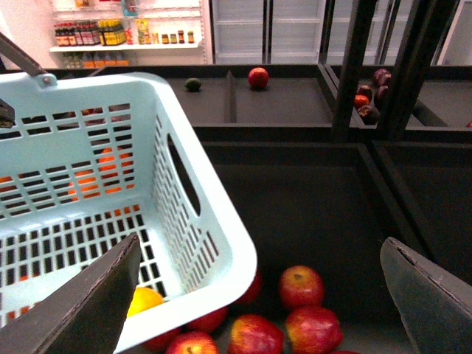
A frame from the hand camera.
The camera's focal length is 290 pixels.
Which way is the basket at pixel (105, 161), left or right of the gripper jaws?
Left.
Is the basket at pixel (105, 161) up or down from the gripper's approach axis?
Down.
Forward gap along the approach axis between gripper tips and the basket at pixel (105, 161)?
Approximately 280 mm.
